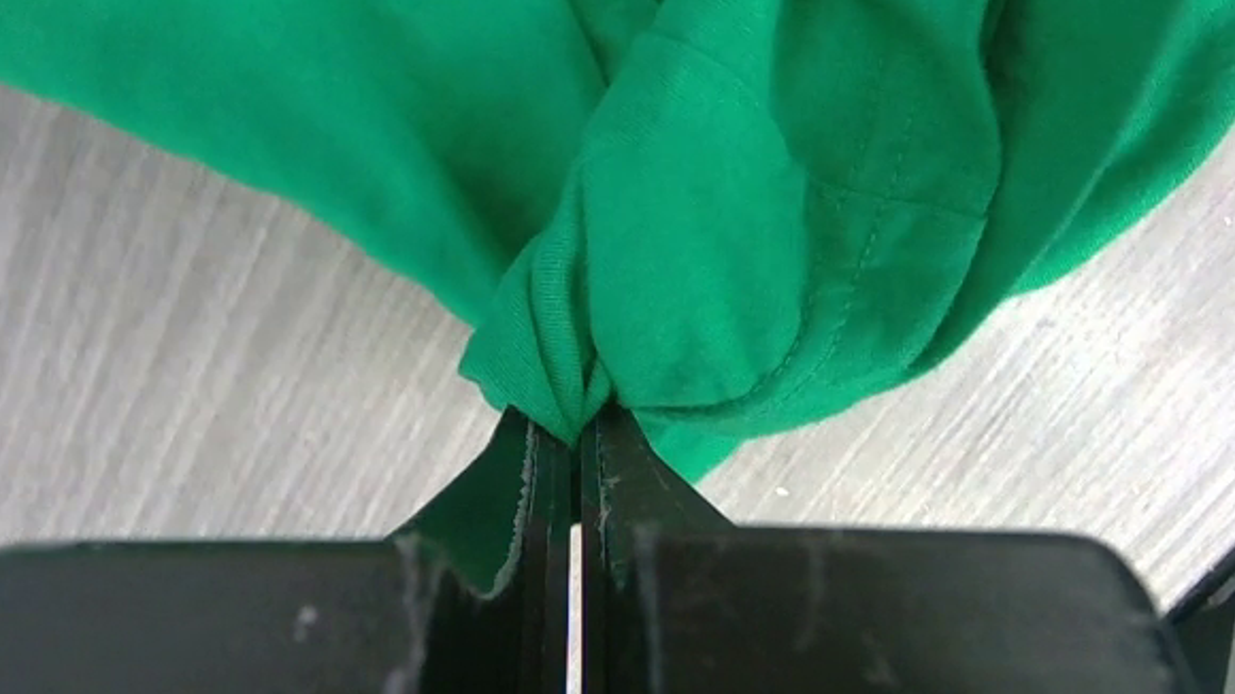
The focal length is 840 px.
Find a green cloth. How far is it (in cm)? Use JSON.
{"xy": [722, 86], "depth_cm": 11.7}
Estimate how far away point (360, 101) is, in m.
0.16
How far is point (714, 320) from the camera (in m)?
0.12
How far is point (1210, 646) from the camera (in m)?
0.32
